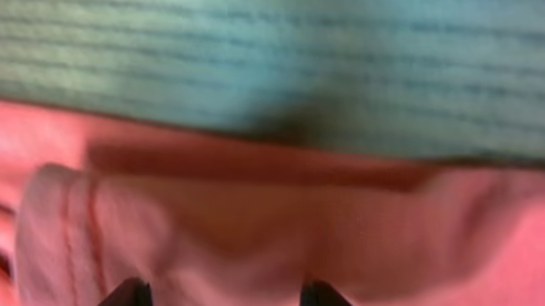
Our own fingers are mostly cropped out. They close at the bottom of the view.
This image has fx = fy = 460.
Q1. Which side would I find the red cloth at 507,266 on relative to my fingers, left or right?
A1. right

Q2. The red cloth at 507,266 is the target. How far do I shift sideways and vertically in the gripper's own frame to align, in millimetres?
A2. right by 85 mm and down by 22 mm

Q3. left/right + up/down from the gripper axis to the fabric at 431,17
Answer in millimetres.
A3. right by 59 mm and up by 47 mm

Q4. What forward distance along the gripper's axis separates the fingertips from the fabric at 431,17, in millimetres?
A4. 60 mm

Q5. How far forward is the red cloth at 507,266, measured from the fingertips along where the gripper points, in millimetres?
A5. 37 mm

